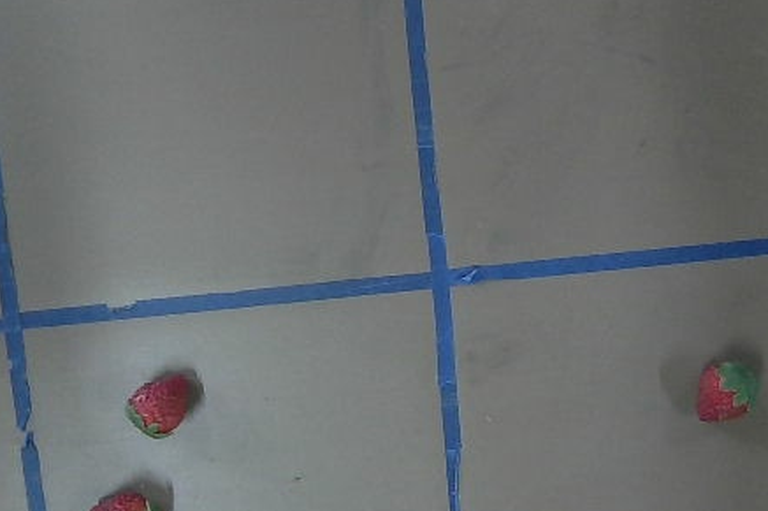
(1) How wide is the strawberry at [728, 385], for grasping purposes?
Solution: 1.2 inches.
